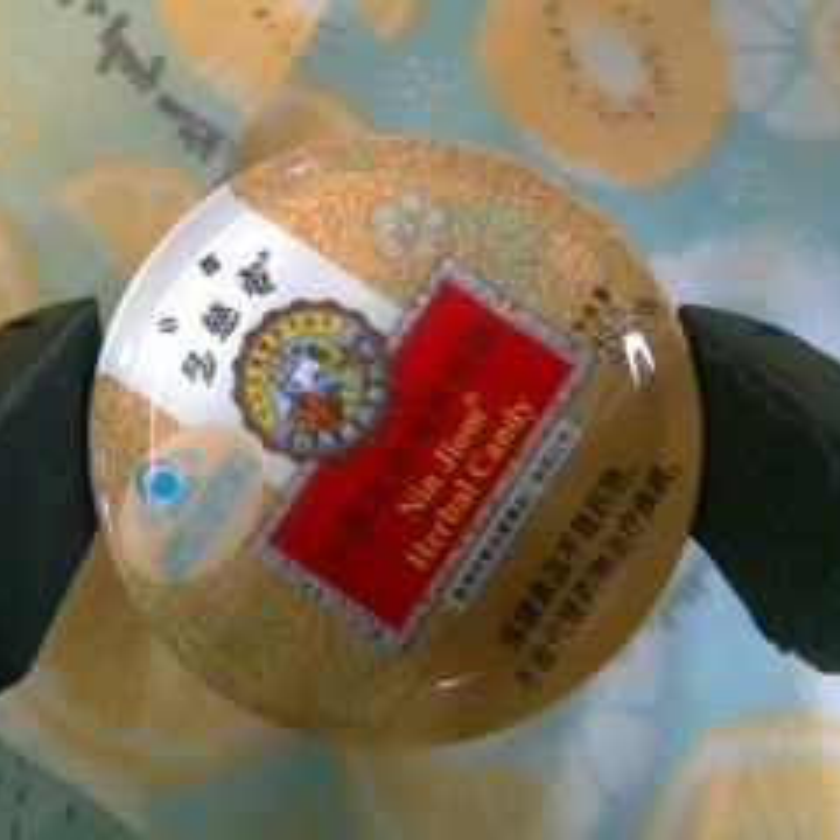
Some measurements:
- How wide is the round tin, so I know how far to open the claw?
- The real-world width of the round tin is close to 66 mm.
